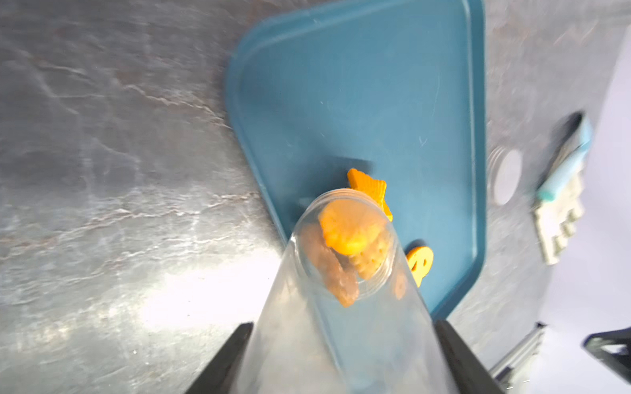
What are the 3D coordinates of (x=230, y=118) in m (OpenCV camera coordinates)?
(-0.039, -0.035, 0.129)

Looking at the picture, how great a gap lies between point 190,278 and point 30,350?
6.0 centimetres

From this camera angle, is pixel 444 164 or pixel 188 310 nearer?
pixel 188 310

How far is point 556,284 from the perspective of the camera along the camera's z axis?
2.110ft

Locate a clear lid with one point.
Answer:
(507,176)

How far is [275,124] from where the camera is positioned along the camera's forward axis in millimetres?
145

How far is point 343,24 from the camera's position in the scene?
5.92 inches

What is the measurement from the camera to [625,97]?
51.2cm

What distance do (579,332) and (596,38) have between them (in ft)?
2.051

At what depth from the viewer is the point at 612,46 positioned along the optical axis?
1.467ft

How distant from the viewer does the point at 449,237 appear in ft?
0.908

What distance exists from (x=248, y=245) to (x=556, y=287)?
2.744 feet

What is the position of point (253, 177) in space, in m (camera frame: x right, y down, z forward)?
(-0.033, -0.010, 0.150)

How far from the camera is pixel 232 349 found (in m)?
0.083

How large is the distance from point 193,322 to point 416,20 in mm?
226

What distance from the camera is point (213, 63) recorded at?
125mm

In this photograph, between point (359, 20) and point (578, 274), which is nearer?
point (359, 20)
